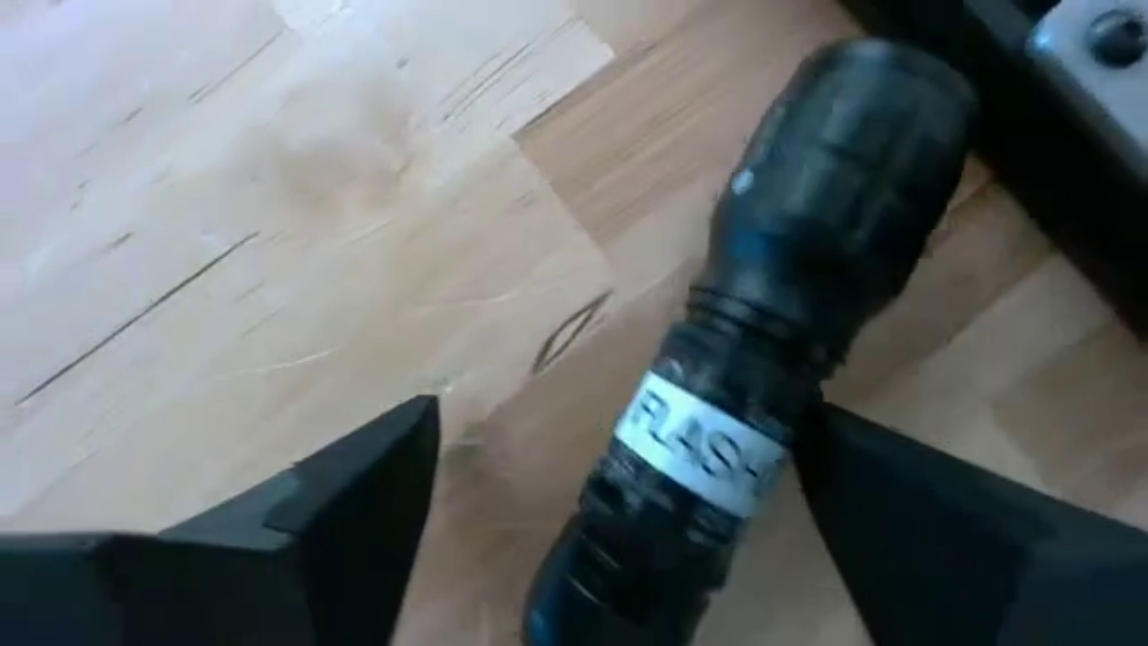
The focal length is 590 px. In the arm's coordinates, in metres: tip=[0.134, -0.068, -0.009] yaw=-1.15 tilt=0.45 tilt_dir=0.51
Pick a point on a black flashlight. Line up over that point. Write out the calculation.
Black flashlight: pixel (754, 395)
Going straight down, the gripper lands at: (630, 424)
Error right in the image ≈ 0.017 m
Error up in the image ≈ 0.006 m
Image right, in the arm's axes = (cos(yaw), sin(yaw)) = (cos(-1.15), sin(-1.15)) = (0.408, -0.913)
Image up, in the arm's axes = (-sin(yaw), cos(yaw)) = (0.913, 0.408)
Move = error right × image right + error up × image up = 0.017 × (0.408, -0.913) + 0.006 × (0.913, 0.408) = (0.012, -0.013) m
Target = tip + move = (0.134, -0.068) + (0.012, -0.013) = (0.146, -0.081) m
Distance to move = √(0.012² + (-0.013)²) = 0.018 m
Lined up before the move (within 0.02 m)? 0.018 < 0.02, so yes
